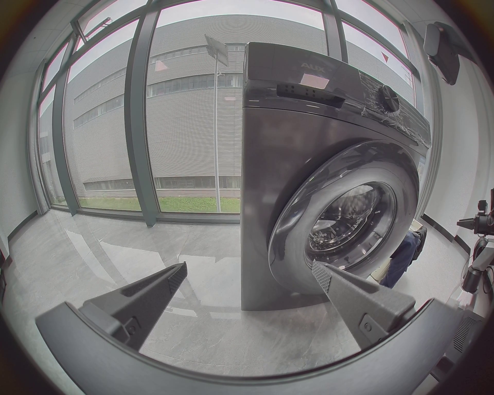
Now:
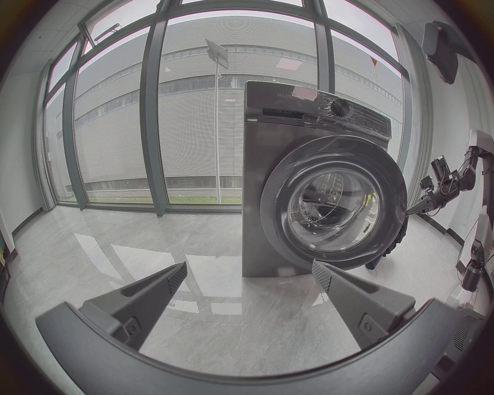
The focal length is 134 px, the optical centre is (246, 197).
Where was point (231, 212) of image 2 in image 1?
[229, 223]
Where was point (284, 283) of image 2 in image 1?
[291, 315]
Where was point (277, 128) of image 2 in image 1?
[301, 120]
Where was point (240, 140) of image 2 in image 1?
[240, 137]
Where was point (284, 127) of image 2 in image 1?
[312, 119]
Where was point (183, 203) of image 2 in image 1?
[175, 211]
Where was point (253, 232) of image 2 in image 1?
[255, 271]
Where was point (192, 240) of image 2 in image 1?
[183, 258]
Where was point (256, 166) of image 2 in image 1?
[262, 185]
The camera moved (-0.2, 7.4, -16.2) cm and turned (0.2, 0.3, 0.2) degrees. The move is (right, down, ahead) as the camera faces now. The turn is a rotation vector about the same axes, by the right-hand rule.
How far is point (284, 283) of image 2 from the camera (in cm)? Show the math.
Match in image 1: (291, 315)
Lens distortion: too large to triangulate
Estimated depth ~ 61.8 cm
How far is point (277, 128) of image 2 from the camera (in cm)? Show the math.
Match in image 1: (301, 120)
Lens distortion: too large to triangulate
Estimated depth ~ 35.2 cm
